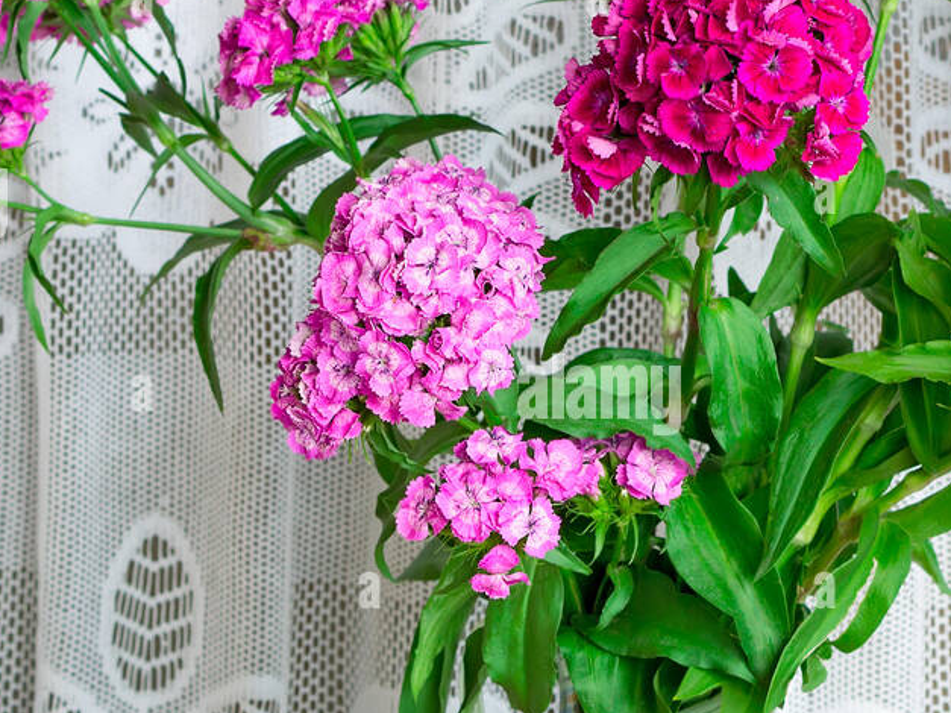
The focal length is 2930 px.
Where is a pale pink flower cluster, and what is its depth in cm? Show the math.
Pixel: (527, 495)
Edge pixels: (395, 527), (680, 455)
Size in pixels = sqrt((680 - 395)^2 + (527 - 455)^2) = 294 px
True size ≈ 8.9 cm
Depth = focal length * true size / size in pixels = 2930 * 8.9 / 294 = 88.7 cm
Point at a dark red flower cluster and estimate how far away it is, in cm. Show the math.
Pixel: (718, 62)
Edge pixels: (552, 141), (860, 12)
Size in pixels = sqrt((860 - 552)^2 + (141 - 12)^2) = 334 px
True size ≈ 9.6 cm
Depth = focal length * true size / size in pixels = 2930 * 9.6 / 334 = 84.2 cm
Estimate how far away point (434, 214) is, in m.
0.857
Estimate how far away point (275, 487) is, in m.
1.201
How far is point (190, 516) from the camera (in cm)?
120.8
